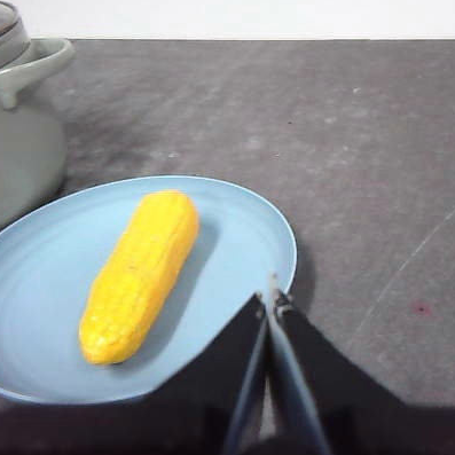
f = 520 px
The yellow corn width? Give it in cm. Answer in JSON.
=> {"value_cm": 3.8}
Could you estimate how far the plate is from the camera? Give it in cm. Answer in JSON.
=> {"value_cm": 31.0}
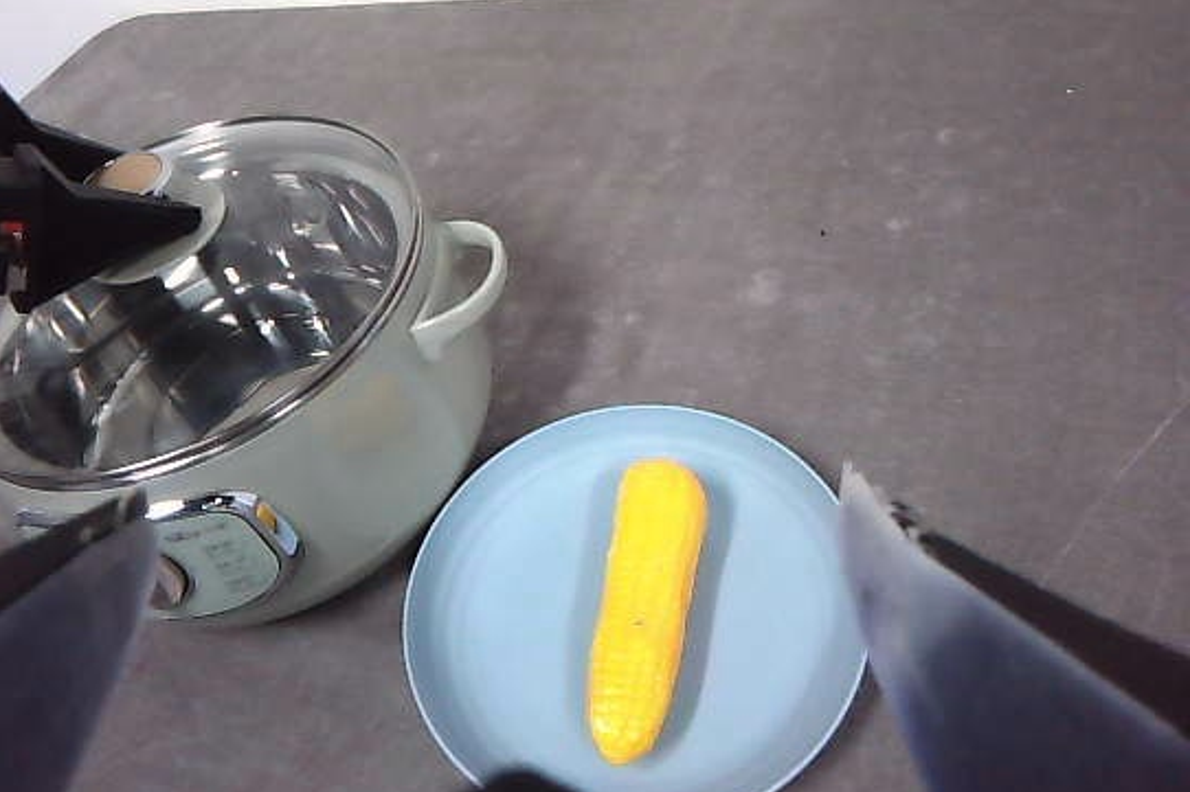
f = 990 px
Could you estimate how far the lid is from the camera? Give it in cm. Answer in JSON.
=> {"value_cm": 55.8}
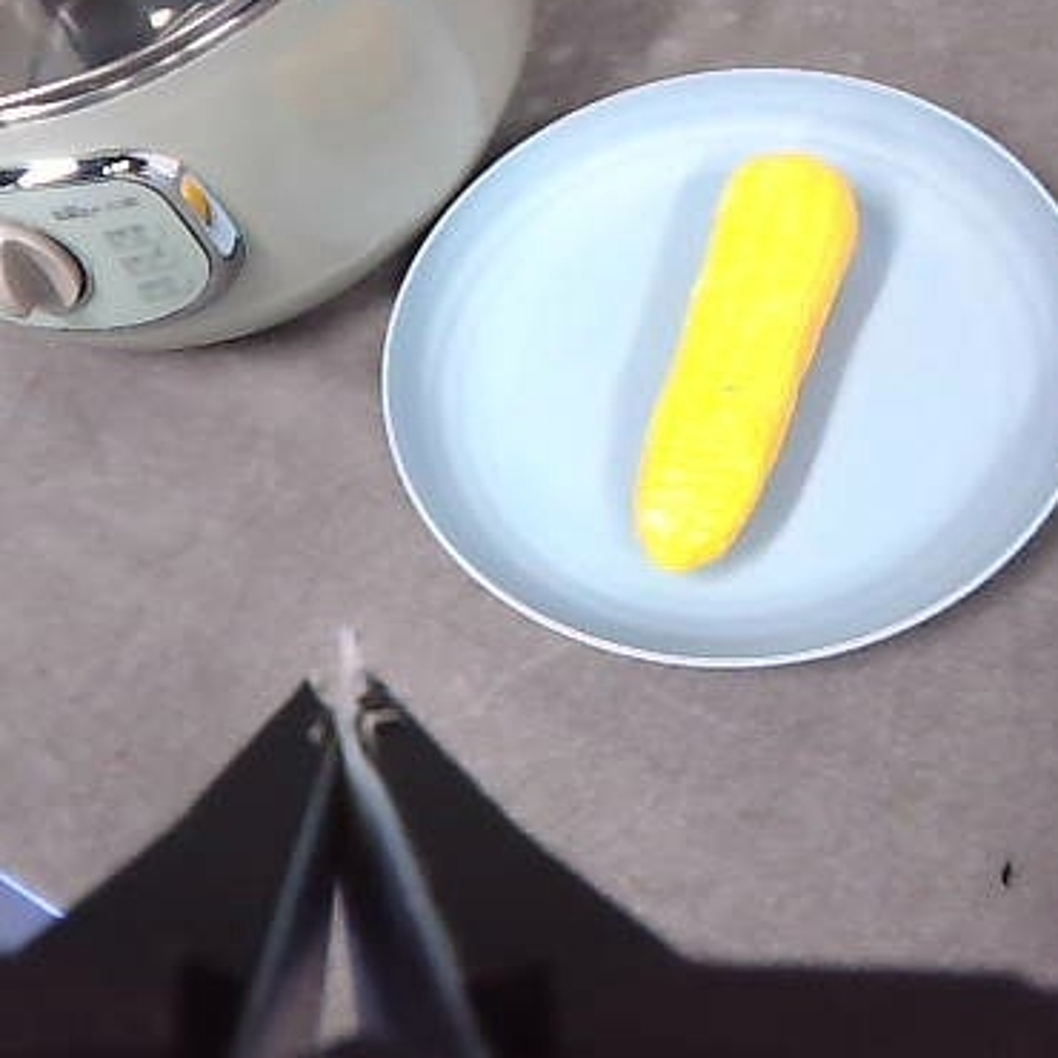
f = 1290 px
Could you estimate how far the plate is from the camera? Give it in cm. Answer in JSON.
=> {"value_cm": 36.7}
